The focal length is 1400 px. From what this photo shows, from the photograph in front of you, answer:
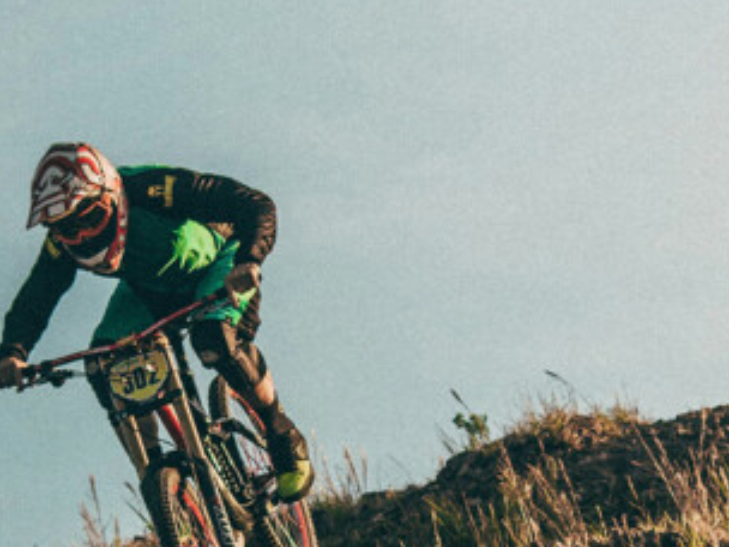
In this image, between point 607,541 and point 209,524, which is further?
point 607,541

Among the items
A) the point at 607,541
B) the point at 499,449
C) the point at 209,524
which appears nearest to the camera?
the point at 209,524

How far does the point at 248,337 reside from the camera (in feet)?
22.7

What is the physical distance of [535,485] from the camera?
8.84m

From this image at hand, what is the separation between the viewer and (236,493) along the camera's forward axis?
675 centimetres

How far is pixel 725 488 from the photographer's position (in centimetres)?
848

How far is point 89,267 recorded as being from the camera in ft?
21.5

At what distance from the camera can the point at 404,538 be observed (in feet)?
28.5

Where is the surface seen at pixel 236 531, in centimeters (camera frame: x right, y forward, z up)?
(-58, 633, -118)

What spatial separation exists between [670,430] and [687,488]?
1.99m

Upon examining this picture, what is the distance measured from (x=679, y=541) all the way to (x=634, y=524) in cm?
83

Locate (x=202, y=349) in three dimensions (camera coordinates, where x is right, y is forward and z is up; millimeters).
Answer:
(-768, 6616, -357)

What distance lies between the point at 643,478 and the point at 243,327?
10.6 ft

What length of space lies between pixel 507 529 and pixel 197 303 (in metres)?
2.72

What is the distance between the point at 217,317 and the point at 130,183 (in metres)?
0.81

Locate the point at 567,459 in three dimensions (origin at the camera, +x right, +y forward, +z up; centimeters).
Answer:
(132, 956, -124)

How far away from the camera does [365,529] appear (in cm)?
910

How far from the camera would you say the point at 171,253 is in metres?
6.74

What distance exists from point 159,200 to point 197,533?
1675 millimetres

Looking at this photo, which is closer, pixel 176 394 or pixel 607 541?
pixel 176 394

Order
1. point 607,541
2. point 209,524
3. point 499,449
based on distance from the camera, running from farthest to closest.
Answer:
point 499,449 → point 607,541 → point 209,524

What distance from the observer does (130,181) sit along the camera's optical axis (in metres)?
6.72

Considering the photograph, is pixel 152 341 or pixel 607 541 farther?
pixel 607 541
